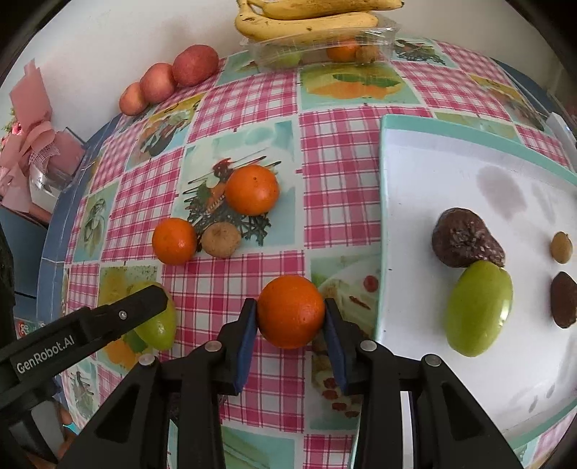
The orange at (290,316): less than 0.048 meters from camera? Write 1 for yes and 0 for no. 0
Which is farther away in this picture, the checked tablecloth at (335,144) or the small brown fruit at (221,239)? The checked tablecloth is further away.
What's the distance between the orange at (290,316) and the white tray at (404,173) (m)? Looks like 0.122 meters.
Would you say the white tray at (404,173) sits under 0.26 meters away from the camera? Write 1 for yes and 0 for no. 1
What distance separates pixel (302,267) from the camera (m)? 0.137 meters.
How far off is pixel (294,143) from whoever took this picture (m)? Approximately 0.165 meters.
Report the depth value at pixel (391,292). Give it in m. Pixel (391,292) sits about 0.116 meters away.
